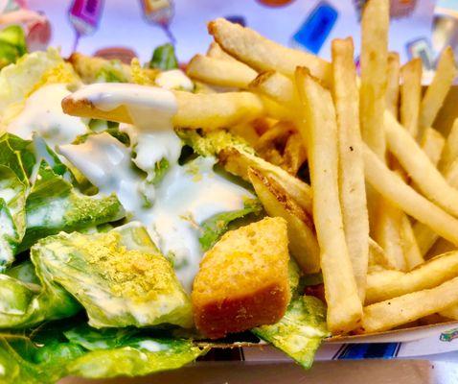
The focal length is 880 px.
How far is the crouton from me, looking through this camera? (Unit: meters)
Roughly 0.201 metres from the viewpoint.
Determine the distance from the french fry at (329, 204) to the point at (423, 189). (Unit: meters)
That's roughly 0.034 metres.
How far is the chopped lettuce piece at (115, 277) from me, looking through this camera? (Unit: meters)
The chopped lettuce piece at (115, 277) sits about 0.207 metres away.
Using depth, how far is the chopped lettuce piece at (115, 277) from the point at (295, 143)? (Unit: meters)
It comes to 0.066 metres.
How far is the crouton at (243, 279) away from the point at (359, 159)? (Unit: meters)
approx 0.046 metres
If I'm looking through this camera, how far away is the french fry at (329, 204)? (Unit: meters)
About 0.212 metres.
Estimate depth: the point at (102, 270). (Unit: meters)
Looks like 0.207 metres.
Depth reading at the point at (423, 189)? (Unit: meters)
Somewhere near 0.233 metres.
